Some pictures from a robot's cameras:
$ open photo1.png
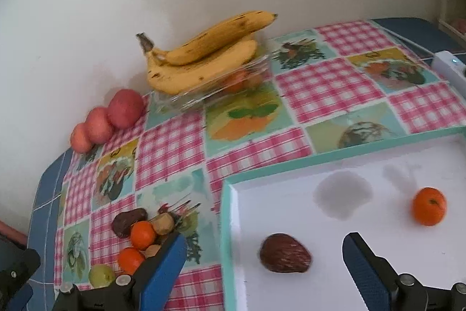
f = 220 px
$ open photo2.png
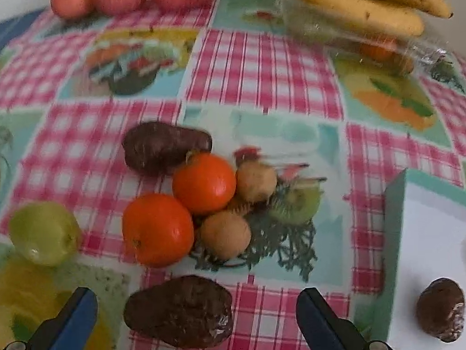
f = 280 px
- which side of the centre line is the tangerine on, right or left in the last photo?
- left
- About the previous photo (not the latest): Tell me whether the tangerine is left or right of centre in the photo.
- right
